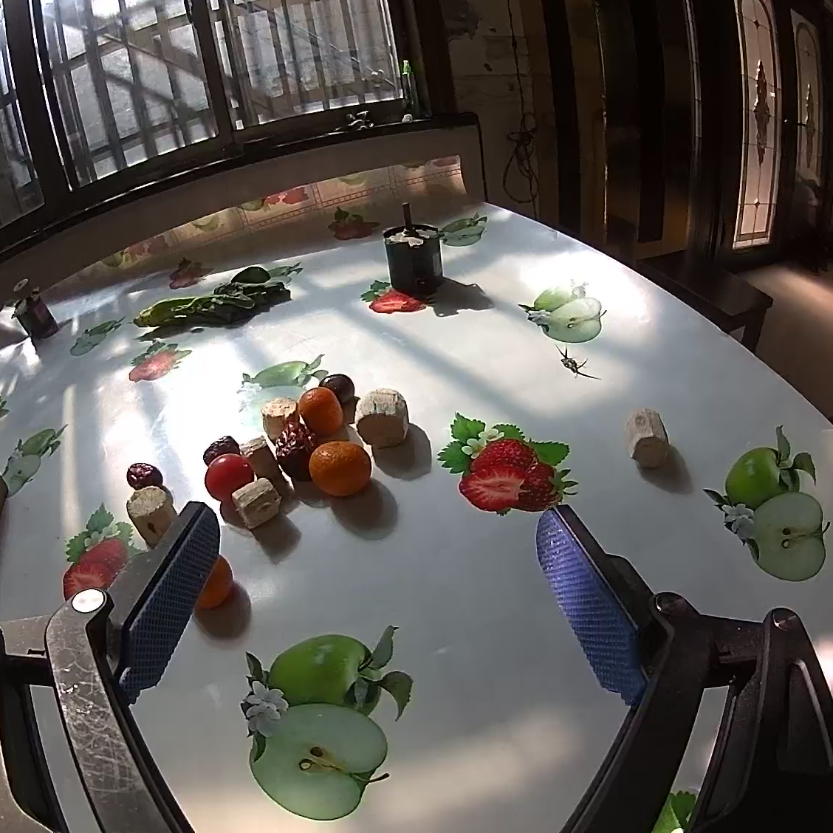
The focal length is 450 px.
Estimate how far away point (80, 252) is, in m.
1.159
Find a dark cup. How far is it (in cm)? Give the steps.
Position in the image: (414, 258)
Edge pixels: (386, 256), (441, 247)
Span in pixels = √((441 - 386)² + (256 - 247)²) = 56 px
Physical span ≈ 5.8 cm
Depth = focal length · physical span / span in pixels = 450 · 5.8 / 56 = 46.6 cm
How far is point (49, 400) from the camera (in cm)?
42.3
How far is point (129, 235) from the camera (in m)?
1.184
